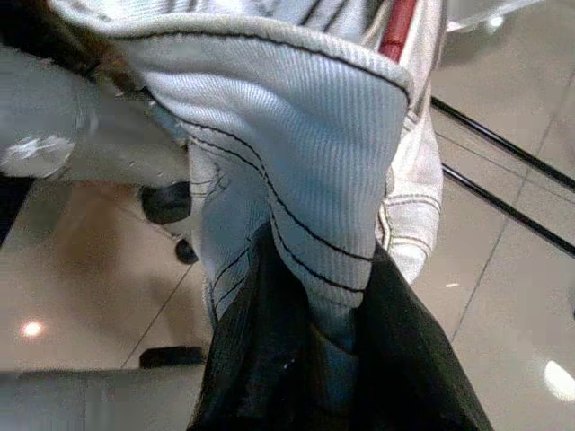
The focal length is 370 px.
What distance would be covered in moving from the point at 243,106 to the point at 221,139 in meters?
0.018

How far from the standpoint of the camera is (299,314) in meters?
0.059

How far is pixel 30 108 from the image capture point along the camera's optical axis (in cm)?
28.1

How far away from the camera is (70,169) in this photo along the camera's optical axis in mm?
336

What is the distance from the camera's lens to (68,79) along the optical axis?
1.044ft

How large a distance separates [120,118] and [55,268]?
0.652m

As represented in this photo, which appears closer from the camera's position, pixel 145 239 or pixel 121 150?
pixel 121 150

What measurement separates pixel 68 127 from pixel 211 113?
11.72 inches

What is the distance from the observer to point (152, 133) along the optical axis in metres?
0.410

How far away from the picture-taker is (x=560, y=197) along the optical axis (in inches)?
31.46

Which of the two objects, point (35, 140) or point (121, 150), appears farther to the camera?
point (121, 150)

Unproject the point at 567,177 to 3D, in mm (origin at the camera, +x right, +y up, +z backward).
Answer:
(623, 76, -807)

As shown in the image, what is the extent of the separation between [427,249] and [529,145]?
2.927 feet

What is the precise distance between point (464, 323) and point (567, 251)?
271 millimetres

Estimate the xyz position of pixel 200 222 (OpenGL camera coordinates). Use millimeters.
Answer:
(-32, -4, -129)

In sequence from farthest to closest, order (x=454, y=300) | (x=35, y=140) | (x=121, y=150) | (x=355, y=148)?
(x=454, y=300) > (x=121, y=150) > (x=35, y=140) > (x=355, y=148)

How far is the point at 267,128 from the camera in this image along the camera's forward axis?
0.206 feet

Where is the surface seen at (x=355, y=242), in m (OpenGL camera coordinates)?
(0.011, -0.005, -0.059)

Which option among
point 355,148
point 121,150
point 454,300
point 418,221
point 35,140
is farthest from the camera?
point 454,300

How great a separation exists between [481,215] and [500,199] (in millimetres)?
60

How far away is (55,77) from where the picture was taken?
1.002ft

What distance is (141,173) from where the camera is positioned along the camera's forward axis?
0.412 meters

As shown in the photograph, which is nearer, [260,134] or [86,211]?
[260,134]
